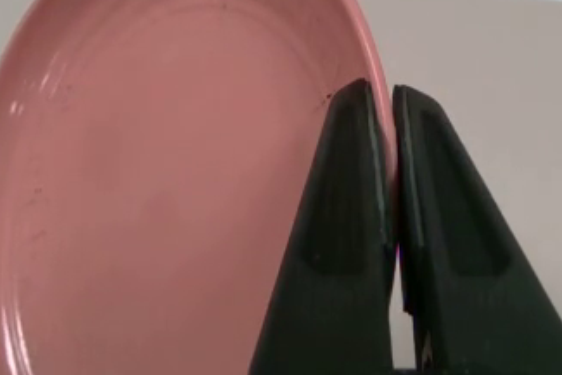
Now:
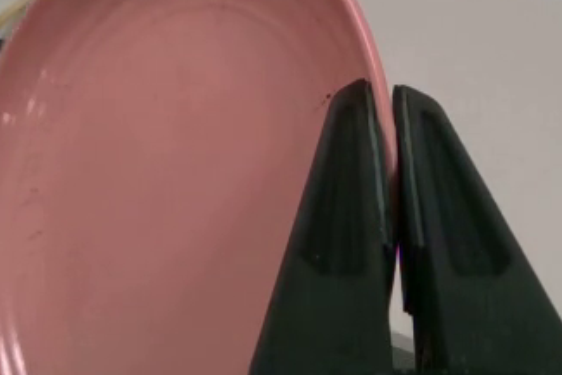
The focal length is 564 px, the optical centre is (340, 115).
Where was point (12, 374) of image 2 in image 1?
moved
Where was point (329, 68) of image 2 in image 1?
moved
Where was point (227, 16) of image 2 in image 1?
moved
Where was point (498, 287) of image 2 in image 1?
on the gripper
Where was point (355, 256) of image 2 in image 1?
on the gripper
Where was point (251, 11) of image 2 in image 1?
moved
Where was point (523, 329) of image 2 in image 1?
on the gripper
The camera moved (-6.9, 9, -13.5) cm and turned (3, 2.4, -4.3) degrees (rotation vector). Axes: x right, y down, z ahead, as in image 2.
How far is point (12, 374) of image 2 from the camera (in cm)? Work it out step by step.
Same point in image 1: it moved, so can't triangulate
Depth ~ 17.2 cm
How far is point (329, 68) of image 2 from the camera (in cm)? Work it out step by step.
Same point in image 1: it moved, so can't triangulate
Depth ~ 14.2 cm
